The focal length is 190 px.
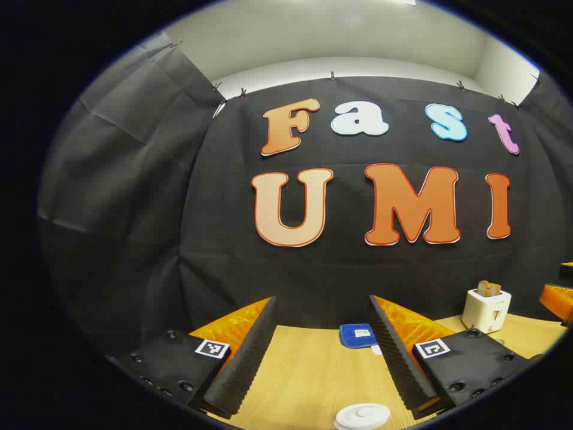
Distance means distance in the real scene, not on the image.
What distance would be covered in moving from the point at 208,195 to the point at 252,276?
405 millimetres

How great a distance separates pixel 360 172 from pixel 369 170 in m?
0.034

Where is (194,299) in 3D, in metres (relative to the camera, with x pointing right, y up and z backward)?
(-0.407, -0.390, -0.668)

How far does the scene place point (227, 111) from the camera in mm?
805

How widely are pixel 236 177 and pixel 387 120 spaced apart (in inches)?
26.53

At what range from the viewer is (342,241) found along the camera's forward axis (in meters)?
0.619

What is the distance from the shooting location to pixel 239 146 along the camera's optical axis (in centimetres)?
75.8

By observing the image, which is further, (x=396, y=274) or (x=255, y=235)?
(x=255, y=235)

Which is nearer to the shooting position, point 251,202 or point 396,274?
point 396,274

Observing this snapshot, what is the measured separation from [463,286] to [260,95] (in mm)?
1289

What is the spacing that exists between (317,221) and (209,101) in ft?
2.935

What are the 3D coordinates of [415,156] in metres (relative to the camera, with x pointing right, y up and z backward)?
(0.463, 0.256, -0.559)

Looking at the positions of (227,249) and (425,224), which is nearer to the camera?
(425,224)

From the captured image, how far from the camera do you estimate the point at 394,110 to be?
0.612 meters

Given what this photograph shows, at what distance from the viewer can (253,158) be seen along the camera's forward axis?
0.734 m

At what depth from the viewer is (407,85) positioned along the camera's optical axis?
59.4 centimetres

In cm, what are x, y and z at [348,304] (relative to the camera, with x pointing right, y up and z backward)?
(21.2, -36.8, -59.3)

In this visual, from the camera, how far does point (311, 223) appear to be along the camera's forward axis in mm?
654

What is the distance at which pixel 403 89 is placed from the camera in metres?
0.599

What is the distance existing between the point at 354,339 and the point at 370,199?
1.813 feet

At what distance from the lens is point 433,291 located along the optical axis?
471mm
